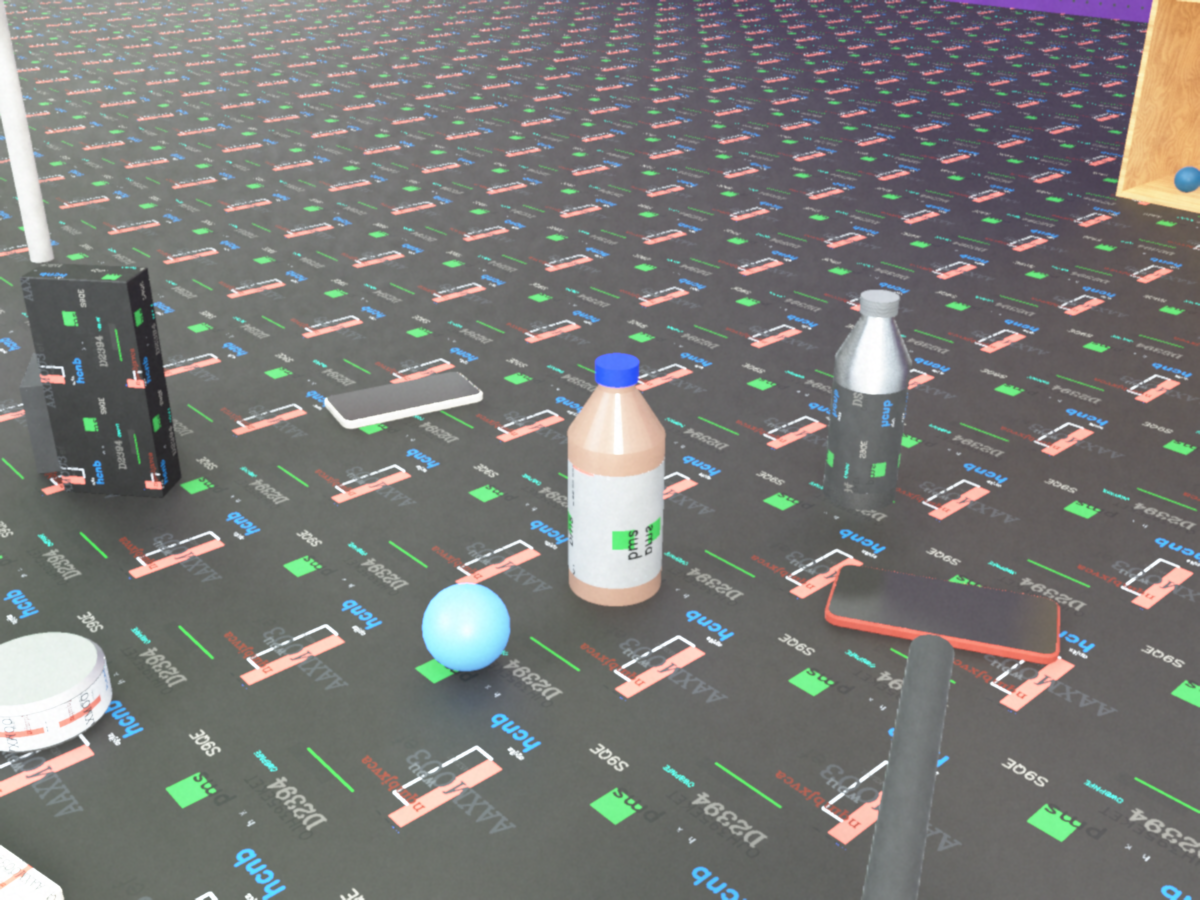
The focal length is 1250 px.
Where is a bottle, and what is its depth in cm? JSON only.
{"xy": [868, 408], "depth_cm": 99.7}
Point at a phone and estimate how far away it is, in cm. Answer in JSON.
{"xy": [946, 613], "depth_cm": 88.6}
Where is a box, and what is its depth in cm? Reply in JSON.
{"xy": [103, 378], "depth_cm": 100.7}
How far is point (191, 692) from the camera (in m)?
0.815
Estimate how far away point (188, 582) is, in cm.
93.4
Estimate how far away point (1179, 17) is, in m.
1.870
